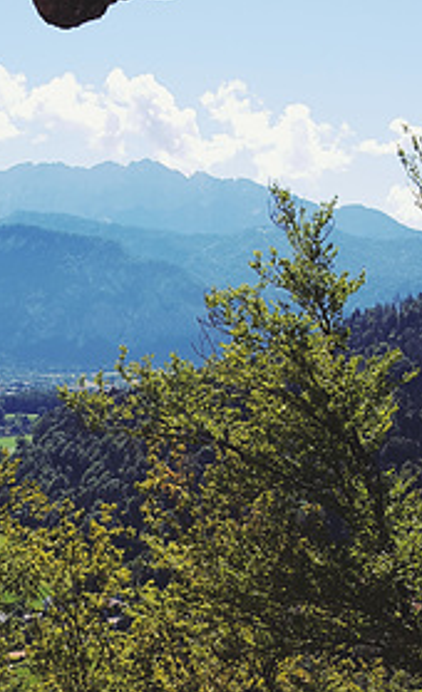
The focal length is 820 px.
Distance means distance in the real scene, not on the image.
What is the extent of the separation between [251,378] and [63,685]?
927 centimetres

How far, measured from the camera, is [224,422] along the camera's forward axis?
53.5 ft

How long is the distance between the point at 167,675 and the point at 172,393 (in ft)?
26.2

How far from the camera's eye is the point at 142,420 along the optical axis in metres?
16.9

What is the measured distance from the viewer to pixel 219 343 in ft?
57.4

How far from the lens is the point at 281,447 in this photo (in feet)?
53.1

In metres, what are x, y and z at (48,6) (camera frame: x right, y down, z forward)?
(-2.66, -5.47, 13.53)

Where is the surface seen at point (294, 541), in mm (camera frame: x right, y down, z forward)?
(1532, 3704, 15356)

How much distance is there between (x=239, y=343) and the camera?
16692 millimetres

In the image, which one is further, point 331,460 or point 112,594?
point 112,594

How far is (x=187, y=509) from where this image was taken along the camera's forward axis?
21.0 m

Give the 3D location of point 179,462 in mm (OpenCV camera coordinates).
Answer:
(-850, 3142, 21663)

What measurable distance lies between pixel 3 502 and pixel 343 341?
41.1ft

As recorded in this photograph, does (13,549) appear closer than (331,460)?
No

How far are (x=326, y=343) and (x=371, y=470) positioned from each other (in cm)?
254

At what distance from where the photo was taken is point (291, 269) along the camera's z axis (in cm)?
1651

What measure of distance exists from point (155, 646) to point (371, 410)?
8890mm

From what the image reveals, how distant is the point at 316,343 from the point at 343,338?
66cm

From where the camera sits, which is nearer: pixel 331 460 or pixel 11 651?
pixel 331 460

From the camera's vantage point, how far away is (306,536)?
50.7 ft

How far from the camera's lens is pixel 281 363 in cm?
1609
